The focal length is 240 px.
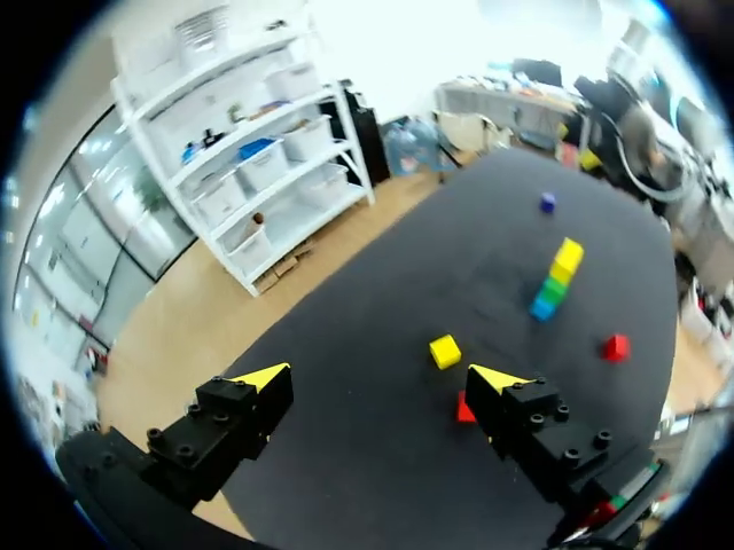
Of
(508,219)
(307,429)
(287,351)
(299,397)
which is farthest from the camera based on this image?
(508,219)

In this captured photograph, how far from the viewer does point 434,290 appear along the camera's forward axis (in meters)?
0.384

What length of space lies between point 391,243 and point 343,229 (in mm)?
1296

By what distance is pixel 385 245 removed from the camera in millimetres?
471

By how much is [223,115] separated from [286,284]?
50.43 inches

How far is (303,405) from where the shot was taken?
0.311 metres

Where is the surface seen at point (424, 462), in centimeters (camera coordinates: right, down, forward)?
(5.8, 22.5, 23.2)

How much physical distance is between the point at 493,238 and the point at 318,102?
1.755 metres

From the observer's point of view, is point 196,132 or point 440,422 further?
point 196,132

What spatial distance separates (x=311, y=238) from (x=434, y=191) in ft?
4.080

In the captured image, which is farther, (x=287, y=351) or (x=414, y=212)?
(x=414, y=212)

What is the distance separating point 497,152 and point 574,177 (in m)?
0.269

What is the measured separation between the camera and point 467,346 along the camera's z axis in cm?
31.5

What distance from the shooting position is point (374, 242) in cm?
48.5

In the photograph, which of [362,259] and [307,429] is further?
[362,259]

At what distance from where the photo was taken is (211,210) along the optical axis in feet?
3.410

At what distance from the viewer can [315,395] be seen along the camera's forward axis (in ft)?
1.042

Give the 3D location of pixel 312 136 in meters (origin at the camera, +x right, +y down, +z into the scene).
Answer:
(-0.395, -0.867, 1.240)

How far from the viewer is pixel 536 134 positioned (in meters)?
1.354

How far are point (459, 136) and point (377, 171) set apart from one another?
745 mm

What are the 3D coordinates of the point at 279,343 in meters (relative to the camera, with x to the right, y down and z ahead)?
(-0.171, 0.110, 0.385)

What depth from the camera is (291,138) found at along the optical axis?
1.176 metres

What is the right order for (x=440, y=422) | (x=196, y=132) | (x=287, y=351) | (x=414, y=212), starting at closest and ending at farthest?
(x=440, y=422), (x=287, y=351), (x=414, y=212), (x=196, y=132)
